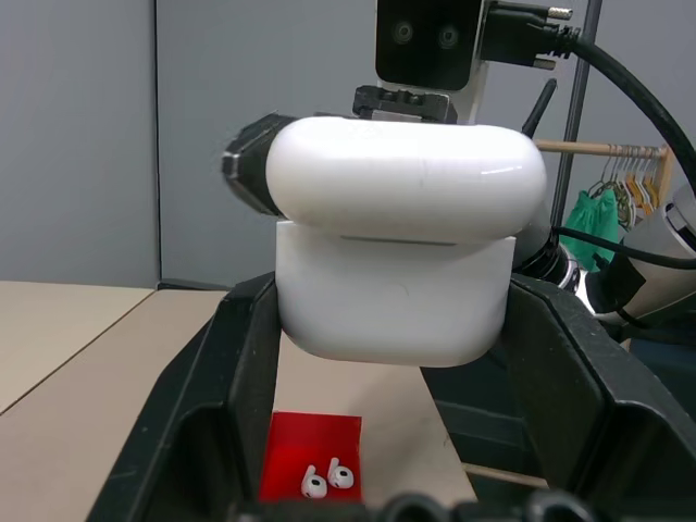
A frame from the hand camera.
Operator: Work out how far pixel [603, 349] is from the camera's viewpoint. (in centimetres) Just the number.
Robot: 6.5
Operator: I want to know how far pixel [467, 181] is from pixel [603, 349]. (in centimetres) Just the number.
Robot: 3.4
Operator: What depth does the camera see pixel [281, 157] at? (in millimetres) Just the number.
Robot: 75
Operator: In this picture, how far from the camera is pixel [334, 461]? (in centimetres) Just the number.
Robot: 33.1
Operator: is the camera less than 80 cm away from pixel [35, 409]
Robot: Yes
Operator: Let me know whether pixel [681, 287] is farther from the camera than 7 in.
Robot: Yes
